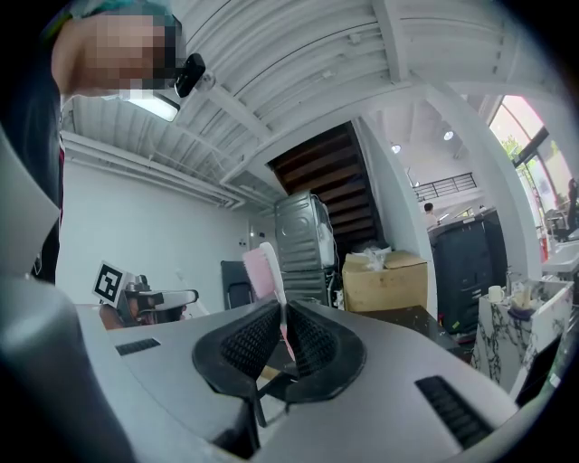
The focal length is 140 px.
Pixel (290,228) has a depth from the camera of 4.8ft.
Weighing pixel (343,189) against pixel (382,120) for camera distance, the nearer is pixel (343,189).
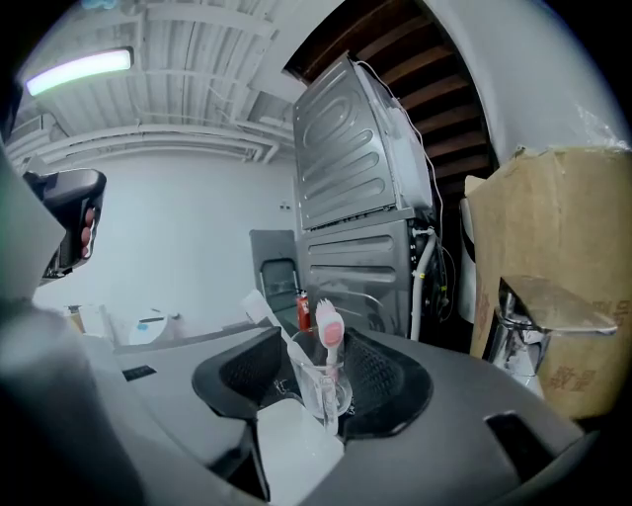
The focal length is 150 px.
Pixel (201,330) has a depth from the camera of 4.6ft.
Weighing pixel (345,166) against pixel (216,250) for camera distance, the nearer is pixel (345,166).
